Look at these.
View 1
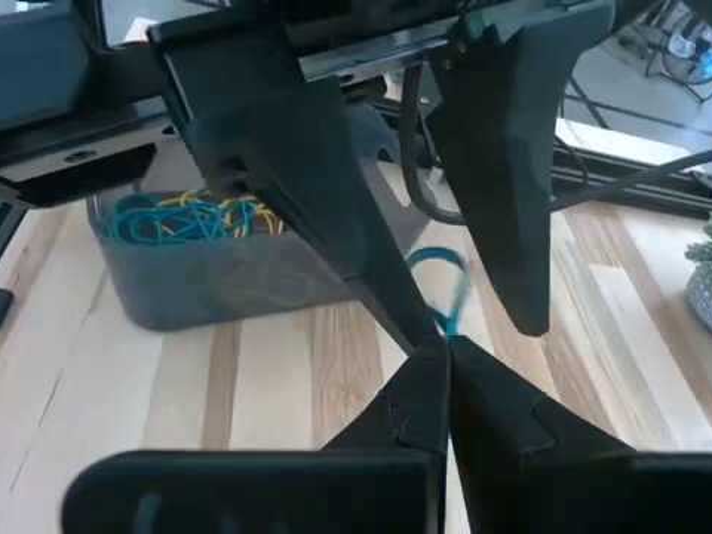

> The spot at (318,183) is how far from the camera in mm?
103
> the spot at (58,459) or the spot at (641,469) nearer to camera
spot at (641,469)
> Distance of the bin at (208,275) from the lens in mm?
260
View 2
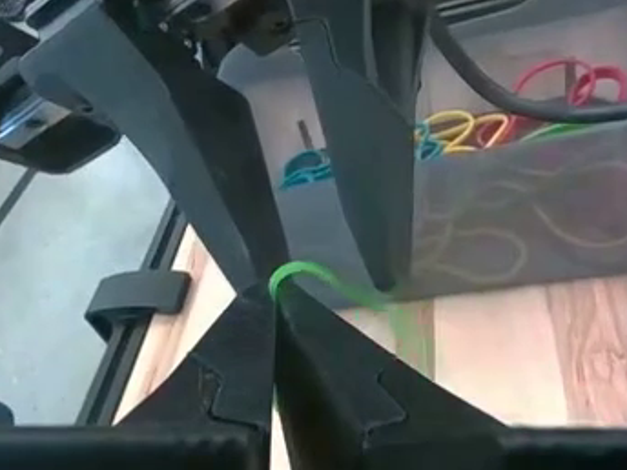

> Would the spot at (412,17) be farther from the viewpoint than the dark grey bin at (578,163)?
nope
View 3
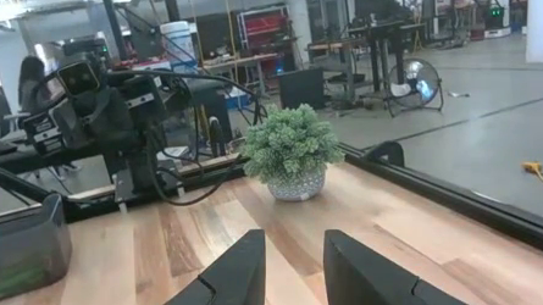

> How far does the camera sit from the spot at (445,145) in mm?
3358
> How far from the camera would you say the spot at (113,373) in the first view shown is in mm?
276
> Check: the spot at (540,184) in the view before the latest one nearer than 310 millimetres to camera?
yep
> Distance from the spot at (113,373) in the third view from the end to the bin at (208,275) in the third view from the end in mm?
79
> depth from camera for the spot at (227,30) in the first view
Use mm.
95
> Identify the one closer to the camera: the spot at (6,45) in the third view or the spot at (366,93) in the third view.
spot at (6,45) in the third view
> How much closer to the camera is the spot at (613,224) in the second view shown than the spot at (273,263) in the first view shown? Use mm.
37
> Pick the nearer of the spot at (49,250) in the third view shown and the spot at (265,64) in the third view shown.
spot at (49,250) in the third view shown
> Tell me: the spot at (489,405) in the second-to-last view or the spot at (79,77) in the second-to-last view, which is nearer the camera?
spot at (79,77) in the second-to-last view
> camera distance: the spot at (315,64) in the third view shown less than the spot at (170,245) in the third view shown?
nope
